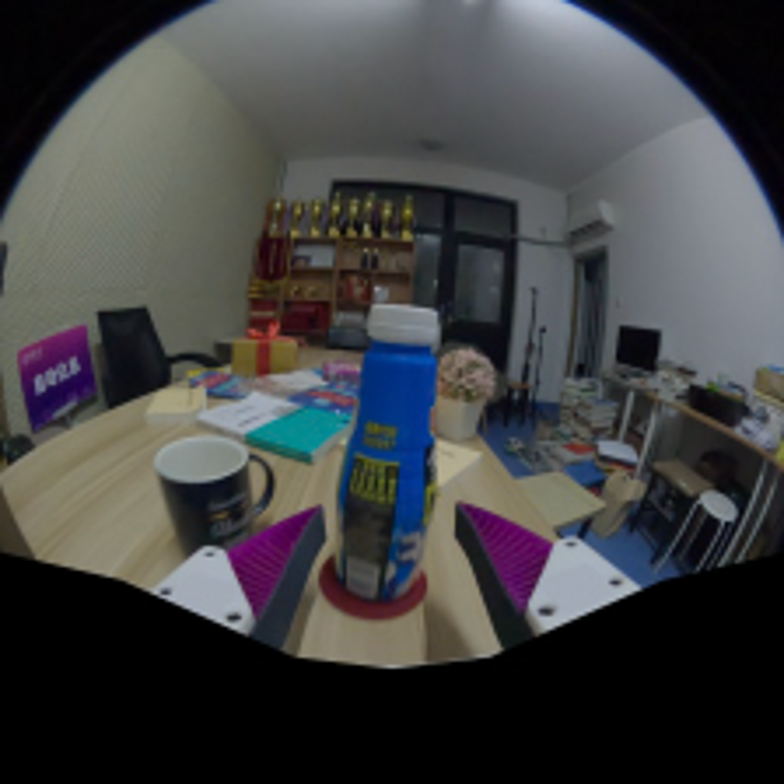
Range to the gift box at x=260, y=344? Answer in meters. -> It's roughly 0.817 meters from the lens.
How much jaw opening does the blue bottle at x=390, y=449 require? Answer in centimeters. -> My estimate is 3.7 centimeters.
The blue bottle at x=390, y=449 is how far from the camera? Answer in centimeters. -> Its depth is about 12.5 centimeters.
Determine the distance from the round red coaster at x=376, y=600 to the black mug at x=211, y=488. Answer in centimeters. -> About 12.3 centimeters, straight-line.
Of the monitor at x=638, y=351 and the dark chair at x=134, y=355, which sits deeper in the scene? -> The monitor sits farther back.
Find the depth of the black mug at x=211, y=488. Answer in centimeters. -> The camera is 16.3 centimeters from the black mug at x=211, y=488.
